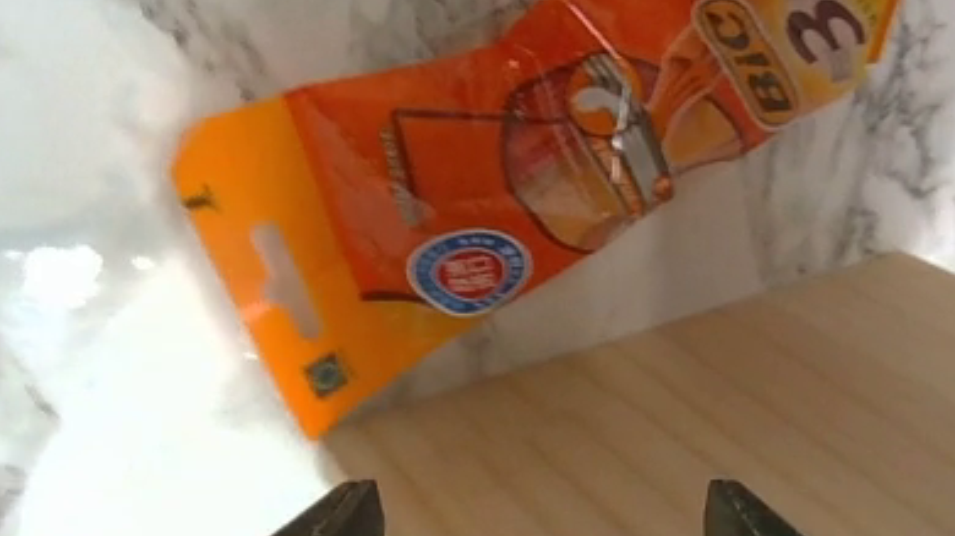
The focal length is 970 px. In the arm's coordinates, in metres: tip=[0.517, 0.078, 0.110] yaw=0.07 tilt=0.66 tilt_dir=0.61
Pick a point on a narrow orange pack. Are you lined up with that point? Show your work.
Narrow orange pack: at (373, 211)
Spot straight below the gripper: (358, 324)
Offset right in the image ≈ 0.003 m
Offset up in the image ≈ 0.028 m
Image right, in the arm's axes = (cos(yaw), sin(yaw)) = (cos(0.07), sin(0.07)) = (0.998, 0.070)
Image up, in the arm's axes = (-sin(yaw), cos(yaw)) = (-0.070, 0.998)
Move = offset right · image right + offset up · image up = 0.003 · (0.998, 0.070) + 0.028 · (-0.070, 0.998) = (0.001, 0.028) m
New position = tip + move = (0.517, 0.078) + (0.001, 0.028) = (0.518, 0.106) m
Length of the move = √(0.001² + 0.028²) = 0.028 m
Lined up (within 0.02 m)? 0.028 ≥ 0.02, so no
